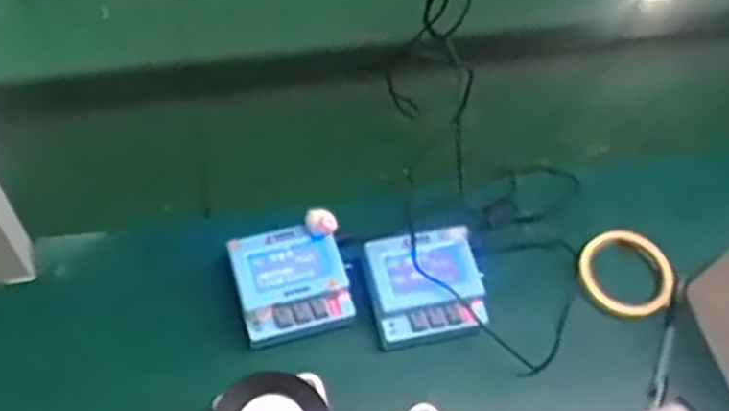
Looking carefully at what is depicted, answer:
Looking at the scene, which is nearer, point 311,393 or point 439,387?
point 311,393

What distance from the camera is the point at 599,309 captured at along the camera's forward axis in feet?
2.466

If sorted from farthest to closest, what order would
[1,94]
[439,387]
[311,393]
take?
[1,94] → [439,387] → [311,393]

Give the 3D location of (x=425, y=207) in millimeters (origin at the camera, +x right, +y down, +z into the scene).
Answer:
(63, 3, 780)

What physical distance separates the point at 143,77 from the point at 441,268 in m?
0.491

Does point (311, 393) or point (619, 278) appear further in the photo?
point (619, 278)

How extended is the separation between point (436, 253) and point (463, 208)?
0.075 m

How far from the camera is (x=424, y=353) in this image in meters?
0.699

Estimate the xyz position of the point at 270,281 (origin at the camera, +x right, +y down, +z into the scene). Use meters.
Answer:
(-0.089, 0.072, 0.695)

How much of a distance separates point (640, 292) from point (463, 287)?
21.8 cm

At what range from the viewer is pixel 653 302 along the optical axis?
76.5 centimetres

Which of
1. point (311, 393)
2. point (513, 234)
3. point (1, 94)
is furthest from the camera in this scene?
point (1, 94)

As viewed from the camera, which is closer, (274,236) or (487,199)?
(274,236)

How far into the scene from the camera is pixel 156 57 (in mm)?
975

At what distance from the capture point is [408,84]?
84.5 cm

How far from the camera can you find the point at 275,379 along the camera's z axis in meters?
0.628

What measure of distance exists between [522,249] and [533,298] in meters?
0.055

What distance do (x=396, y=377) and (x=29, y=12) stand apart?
67.9 centimetres

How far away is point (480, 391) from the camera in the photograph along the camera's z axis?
701mm

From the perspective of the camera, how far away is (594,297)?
29.63 inches

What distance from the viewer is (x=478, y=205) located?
0.786 metres

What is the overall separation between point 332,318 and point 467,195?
0.661ft

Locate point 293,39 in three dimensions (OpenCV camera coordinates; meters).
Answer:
(-0.091, -0.210, 0.950)
